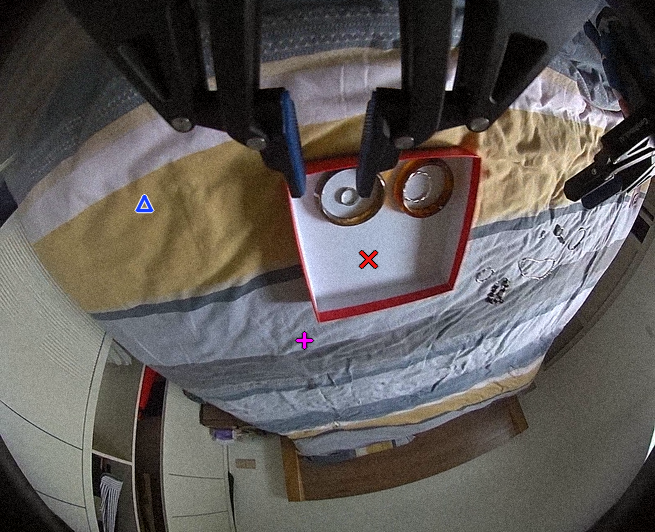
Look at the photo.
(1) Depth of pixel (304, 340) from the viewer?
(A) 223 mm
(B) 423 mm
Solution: B
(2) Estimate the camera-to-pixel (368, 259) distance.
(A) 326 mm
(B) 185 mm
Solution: A
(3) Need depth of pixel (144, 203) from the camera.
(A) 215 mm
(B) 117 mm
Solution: A
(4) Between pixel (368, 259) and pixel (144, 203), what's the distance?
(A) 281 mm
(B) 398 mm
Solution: A
